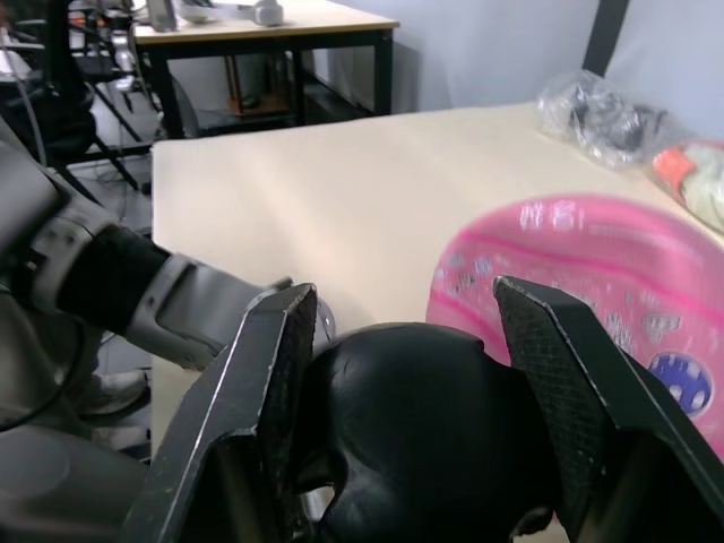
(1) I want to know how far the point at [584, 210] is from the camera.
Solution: 0.219 m
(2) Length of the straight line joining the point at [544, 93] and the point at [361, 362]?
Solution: 0.824 m
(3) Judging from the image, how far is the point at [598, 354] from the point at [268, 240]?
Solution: 0.441 m
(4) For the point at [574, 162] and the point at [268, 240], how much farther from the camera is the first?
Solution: 0.173 m
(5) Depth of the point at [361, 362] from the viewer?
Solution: 0.078 m
